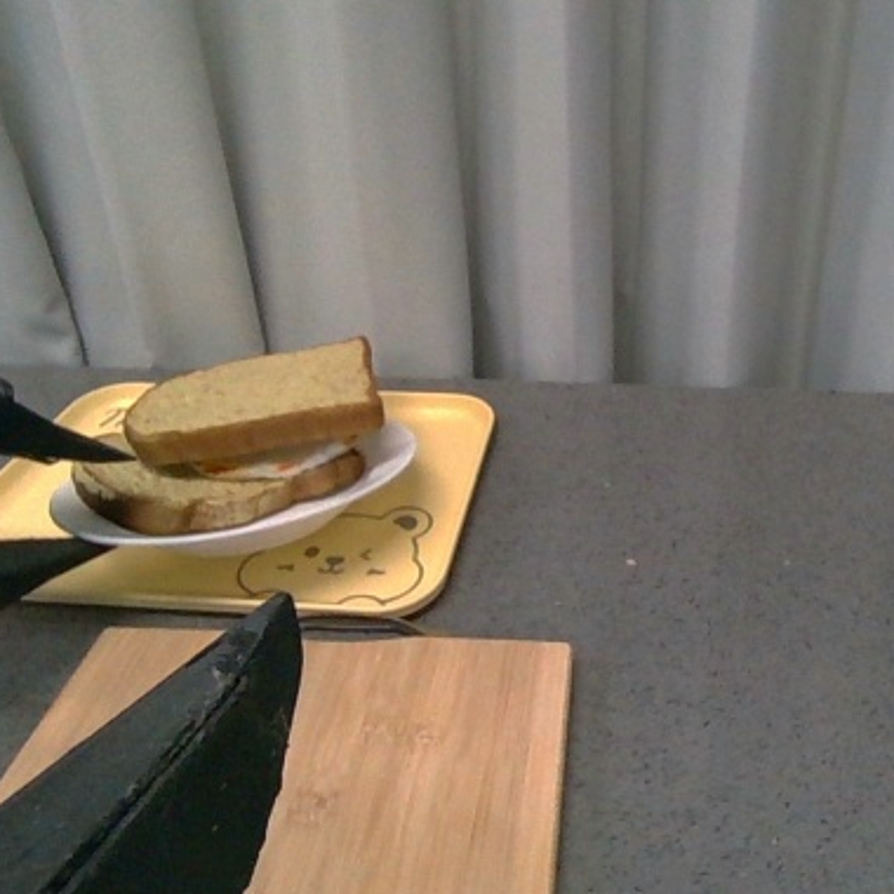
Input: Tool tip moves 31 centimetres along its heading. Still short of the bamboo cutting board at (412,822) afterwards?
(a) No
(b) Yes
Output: a
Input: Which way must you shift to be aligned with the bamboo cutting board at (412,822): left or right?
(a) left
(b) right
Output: a
